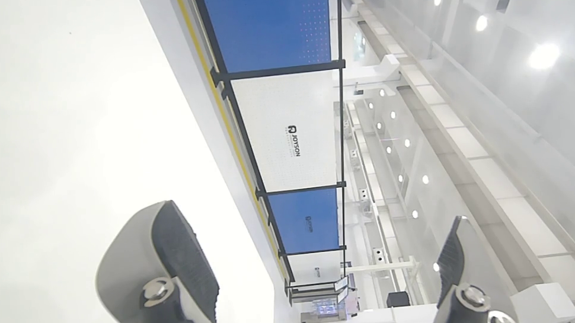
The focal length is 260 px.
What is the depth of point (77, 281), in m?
0.21
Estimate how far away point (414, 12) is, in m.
5.81
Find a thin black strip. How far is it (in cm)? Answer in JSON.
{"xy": [339, 63], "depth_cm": 177.1}
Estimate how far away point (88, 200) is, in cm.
22.7
